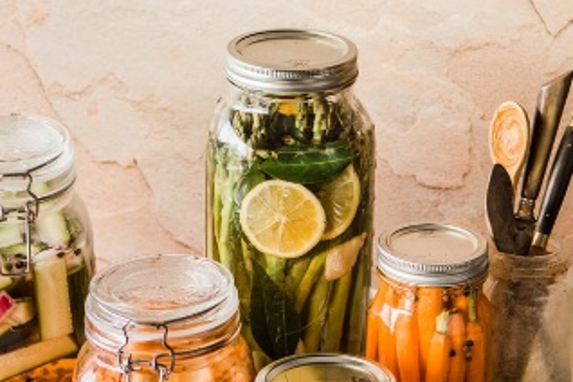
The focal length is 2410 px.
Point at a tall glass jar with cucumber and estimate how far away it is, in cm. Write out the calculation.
Pixel: (294, 191)
Edges: (283, 29), (301, 350)
Size in the image = √((301 - 283)² + (350 - 29)²) = 322 px
Physical size ≈ 21.6 cm
Depth = focal length × physical size / size in the image = 2410 × 21.6 / 322 = 161.7 cm
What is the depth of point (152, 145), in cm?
180.2
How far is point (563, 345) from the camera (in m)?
1.703
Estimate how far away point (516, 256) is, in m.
1.677
